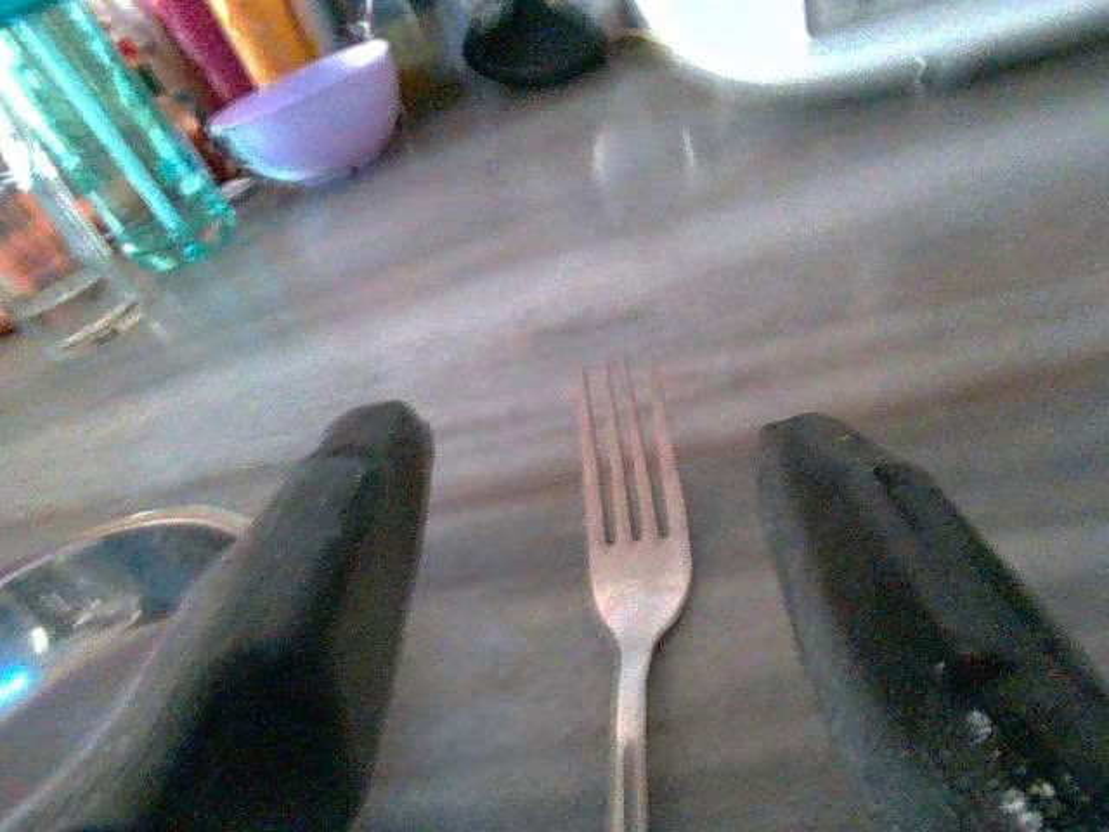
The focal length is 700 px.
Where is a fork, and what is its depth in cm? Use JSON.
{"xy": [642, 564], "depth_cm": 14.9}
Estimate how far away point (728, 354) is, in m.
0.194
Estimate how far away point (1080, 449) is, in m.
0.133
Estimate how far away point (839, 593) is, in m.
0.076
